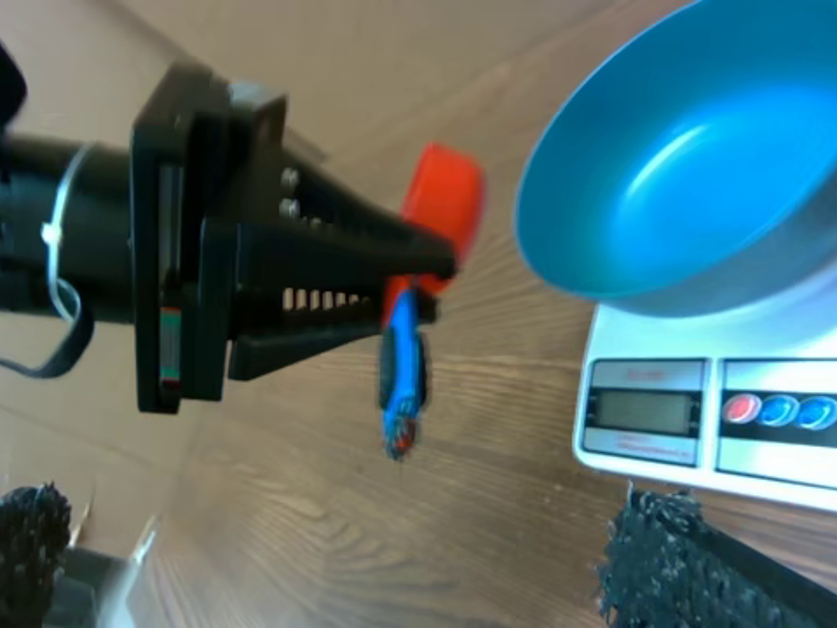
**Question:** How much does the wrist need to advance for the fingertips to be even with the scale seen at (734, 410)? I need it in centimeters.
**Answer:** 15.3 cm

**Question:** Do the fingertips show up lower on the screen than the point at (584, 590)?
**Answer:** no

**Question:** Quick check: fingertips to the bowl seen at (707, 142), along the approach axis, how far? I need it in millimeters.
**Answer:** 259 mm

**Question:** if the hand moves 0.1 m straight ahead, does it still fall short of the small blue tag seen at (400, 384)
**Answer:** no

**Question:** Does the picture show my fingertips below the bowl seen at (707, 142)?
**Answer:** yes

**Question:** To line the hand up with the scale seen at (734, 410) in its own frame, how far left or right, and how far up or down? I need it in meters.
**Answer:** right: 0.185 m, down: 0.083 m

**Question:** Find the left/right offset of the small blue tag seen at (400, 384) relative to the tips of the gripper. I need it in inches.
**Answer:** right: 0.6 in

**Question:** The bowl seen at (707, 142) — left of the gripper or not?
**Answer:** no

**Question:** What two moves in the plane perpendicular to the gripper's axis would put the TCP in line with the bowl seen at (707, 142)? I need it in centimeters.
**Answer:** right: 20.4 cm, up: 2.6 cm

